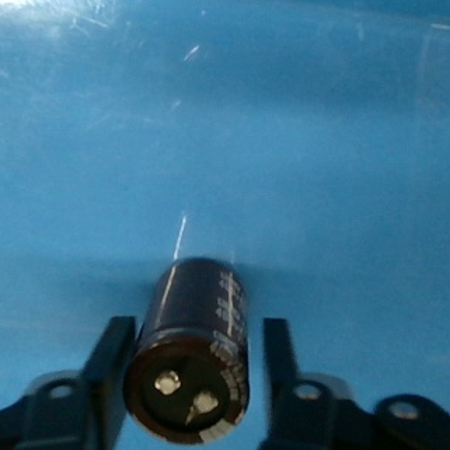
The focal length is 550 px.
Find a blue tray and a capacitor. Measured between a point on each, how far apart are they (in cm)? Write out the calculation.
Blue tray: pixel (410, 174), depth ≈ 16.1 cm
Capacitor: pixel (192, 348), depth ≈ 12.2 cm
Offset in the image plane ≈ 7.3 cm
Depth offset = 16.1 - 12.2 = 3.9 cm
Distance = √(offset in the image plane² + depth offset²) = √(7.3² + 3.9²) = 8.3 cm
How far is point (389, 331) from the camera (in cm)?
17.4
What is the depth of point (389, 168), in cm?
16.0
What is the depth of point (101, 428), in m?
0.128
